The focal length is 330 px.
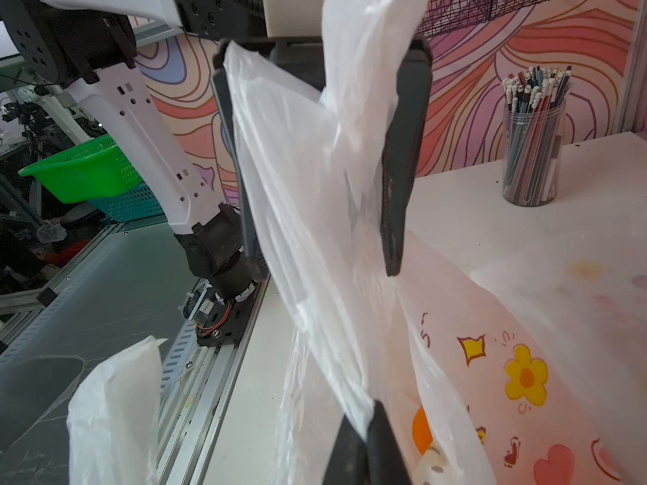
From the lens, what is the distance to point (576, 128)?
623mm

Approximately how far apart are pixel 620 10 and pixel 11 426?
1.138 metres

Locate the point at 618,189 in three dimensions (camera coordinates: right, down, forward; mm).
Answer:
(472, -79, 465)

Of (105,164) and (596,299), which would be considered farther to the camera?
(105,164)

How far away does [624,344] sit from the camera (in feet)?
1.007

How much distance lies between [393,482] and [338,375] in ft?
0.097

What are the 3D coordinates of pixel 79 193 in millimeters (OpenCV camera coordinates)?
(-542, -106, 810)

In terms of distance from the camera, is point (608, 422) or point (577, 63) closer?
point (608, 422)

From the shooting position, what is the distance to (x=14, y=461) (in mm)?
469

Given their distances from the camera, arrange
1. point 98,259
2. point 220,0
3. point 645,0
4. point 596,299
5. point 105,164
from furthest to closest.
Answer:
point 98,259, point 105,164, point 645,0, point 596,299, point 220,0

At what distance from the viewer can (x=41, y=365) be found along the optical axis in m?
0.602

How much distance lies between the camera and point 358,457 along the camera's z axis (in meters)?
0.072

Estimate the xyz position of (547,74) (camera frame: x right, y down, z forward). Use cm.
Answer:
(33.0, -23.2, 43.7)

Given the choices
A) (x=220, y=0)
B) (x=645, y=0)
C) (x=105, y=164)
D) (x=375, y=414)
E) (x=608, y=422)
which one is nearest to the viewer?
(x=375, y=414)

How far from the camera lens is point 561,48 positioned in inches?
21.77

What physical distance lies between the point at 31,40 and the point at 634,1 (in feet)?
2.811

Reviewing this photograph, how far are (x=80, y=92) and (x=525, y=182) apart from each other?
596 mm

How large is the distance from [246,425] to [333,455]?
37.0cm

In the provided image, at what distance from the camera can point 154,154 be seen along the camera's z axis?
418mm

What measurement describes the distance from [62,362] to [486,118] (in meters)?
0.875

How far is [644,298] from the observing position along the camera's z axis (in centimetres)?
33.3

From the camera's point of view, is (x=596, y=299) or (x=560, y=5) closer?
(x=596, y=299)

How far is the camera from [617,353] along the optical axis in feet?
1.000
